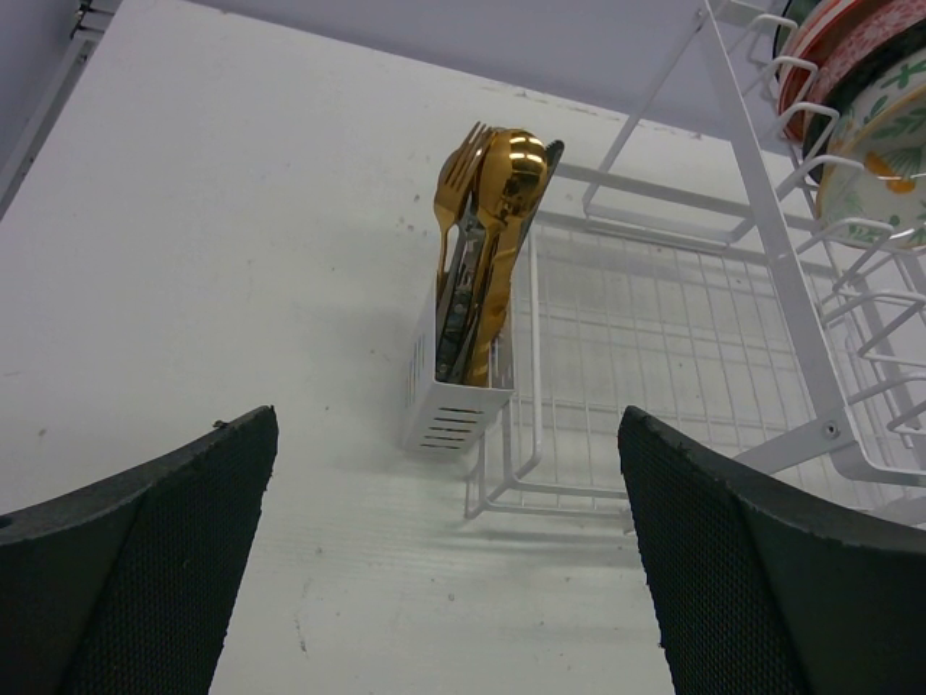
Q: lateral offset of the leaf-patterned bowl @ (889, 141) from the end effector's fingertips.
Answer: Right: 21.3 cm.
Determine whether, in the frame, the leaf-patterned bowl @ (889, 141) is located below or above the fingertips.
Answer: Above.
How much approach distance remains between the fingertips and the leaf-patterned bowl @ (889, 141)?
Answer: 17.7 cm.
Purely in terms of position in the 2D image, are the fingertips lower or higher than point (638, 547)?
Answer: Higher.
